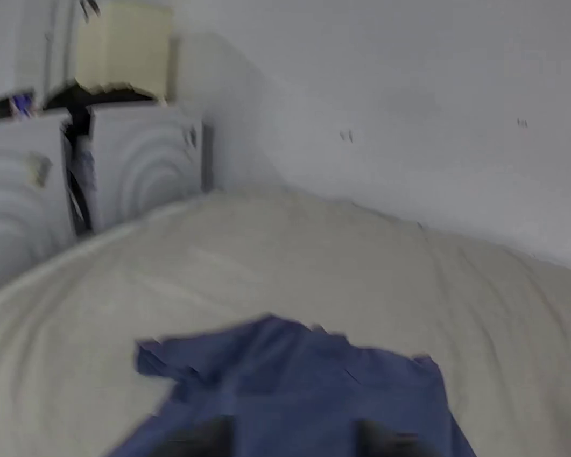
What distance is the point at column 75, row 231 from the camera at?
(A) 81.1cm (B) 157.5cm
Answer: (A)
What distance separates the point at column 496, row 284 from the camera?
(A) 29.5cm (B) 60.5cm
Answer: (B)
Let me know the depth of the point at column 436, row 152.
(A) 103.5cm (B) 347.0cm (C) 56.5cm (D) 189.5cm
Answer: (A)
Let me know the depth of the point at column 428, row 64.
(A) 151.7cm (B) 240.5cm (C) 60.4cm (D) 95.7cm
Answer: (D)
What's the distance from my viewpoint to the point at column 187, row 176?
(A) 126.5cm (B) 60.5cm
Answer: (A)
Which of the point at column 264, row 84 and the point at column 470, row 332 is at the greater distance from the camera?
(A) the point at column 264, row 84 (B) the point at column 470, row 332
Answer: (A)
